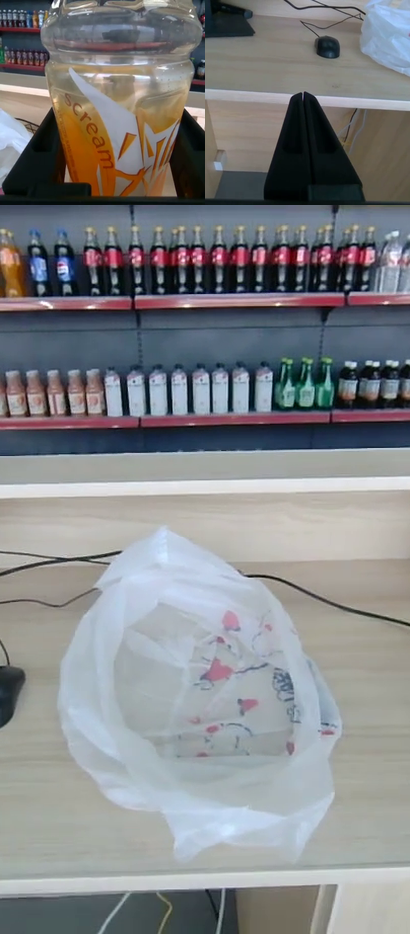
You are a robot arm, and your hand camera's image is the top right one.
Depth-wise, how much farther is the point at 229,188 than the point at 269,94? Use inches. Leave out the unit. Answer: 31.3
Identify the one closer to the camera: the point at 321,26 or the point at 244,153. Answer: point at 321,26
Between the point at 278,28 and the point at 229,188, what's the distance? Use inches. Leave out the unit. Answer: 38.5
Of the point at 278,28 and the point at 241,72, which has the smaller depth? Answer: point at 241,72
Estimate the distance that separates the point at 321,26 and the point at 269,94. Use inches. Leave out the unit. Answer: 17.1
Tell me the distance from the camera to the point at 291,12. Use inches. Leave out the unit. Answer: 25.7
